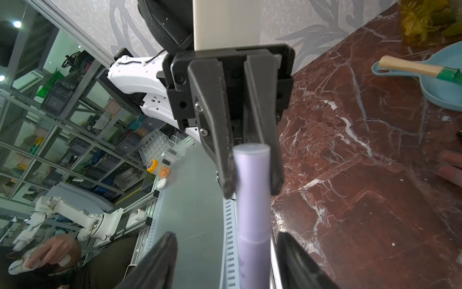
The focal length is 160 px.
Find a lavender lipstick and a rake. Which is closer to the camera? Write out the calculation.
Lavender lipstick: at (252, 213), depth ≈ 7.2 cm
Rake: at (410, 67), depth ≈ 30.3 cm
Compare the depths: 7.2 < 30.3
Closer: lavender lipstick
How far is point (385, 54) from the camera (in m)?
0.40
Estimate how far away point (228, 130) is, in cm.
8.2
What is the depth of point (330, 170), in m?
0.34
